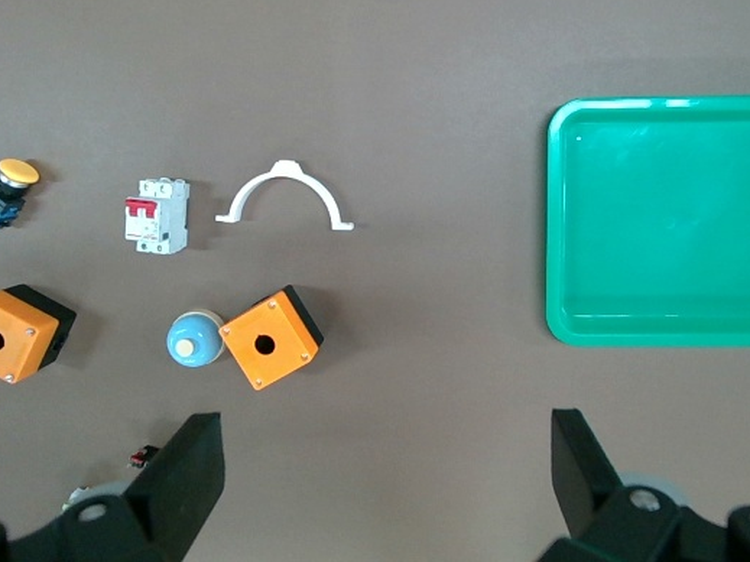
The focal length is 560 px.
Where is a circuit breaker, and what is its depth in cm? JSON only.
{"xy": [155, 214], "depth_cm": 57.0}
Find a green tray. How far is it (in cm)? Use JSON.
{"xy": [707, 223], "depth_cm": 60.6}
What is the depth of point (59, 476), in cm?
68.3
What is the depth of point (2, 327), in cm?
59.5
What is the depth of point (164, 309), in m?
0.65
